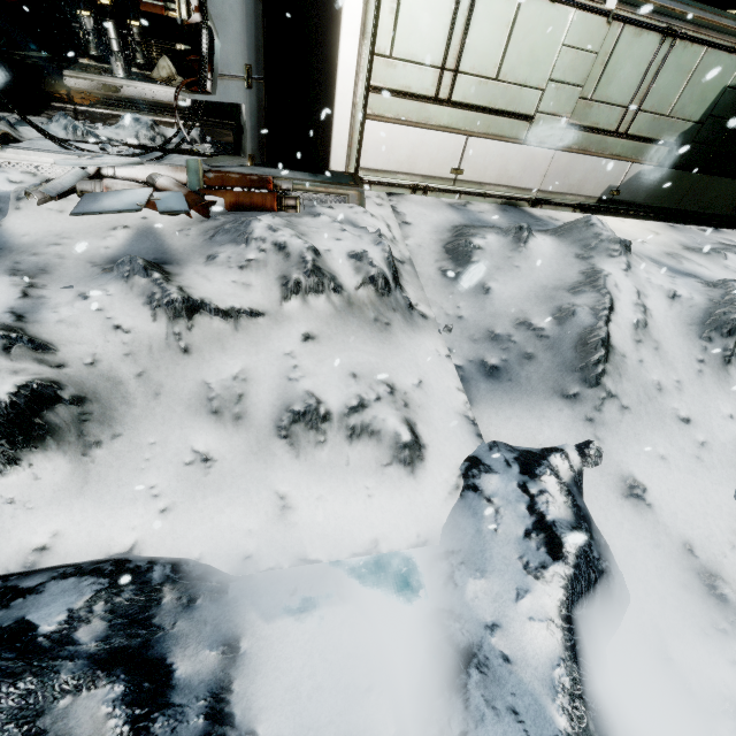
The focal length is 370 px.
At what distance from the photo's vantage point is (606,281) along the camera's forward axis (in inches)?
191

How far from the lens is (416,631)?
2.64 m

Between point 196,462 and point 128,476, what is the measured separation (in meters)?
0.46

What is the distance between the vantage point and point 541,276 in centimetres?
509

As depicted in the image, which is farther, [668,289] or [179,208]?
[668,289]

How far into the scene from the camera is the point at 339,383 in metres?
3.38

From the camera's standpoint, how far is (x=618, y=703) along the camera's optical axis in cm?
253

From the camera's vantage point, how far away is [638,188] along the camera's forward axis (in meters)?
7.64

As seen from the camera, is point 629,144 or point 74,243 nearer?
point 74,243

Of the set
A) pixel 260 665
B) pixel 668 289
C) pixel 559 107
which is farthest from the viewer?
pixel 559 107

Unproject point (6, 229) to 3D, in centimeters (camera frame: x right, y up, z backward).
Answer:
(-394, 151, -401)

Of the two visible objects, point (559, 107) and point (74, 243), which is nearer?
point (74, 243)

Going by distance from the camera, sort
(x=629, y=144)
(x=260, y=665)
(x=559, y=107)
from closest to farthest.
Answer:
1. (x=260, y=665)
2. (x=559, y=107)
3. (x=629, y=144)

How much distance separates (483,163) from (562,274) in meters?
2.92

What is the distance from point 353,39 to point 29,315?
216 inches

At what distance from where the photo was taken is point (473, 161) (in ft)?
21.6

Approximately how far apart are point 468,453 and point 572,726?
1.91m

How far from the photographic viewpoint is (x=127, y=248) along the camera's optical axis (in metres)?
4.06

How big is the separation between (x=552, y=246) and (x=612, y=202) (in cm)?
370

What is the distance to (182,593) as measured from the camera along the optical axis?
2363mm

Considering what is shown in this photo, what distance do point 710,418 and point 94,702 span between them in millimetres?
5855

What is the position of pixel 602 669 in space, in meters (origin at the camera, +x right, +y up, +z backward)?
(1.68, -2.17, -2.64)

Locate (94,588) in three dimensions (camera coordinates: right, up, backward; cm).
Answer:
(-159, -128, -215)
